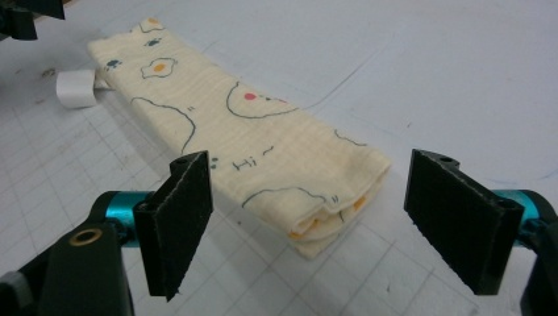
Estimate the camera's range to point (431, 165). 3.4 inches
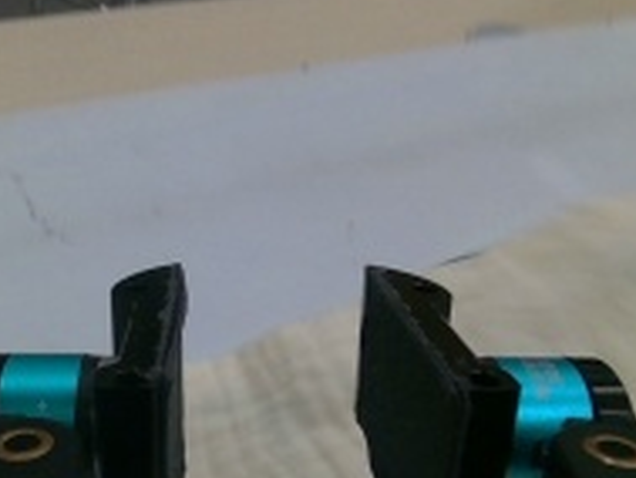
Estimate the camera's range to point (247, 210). 10.4 inches
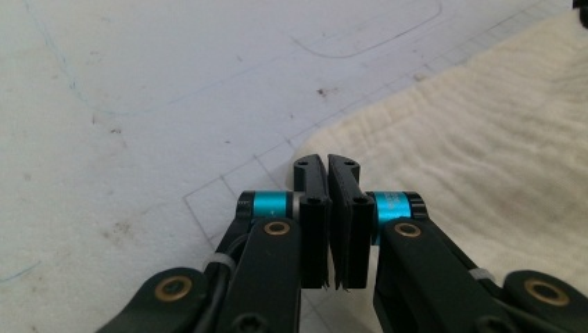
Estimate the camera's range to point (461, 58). 8.5 inches
